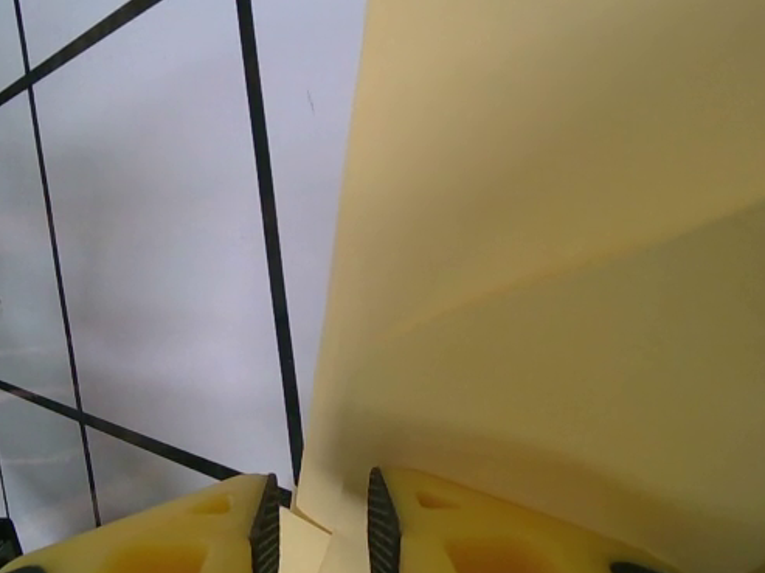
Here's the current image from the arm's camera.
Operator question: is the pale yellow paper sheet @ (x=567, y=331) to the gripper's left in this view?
No
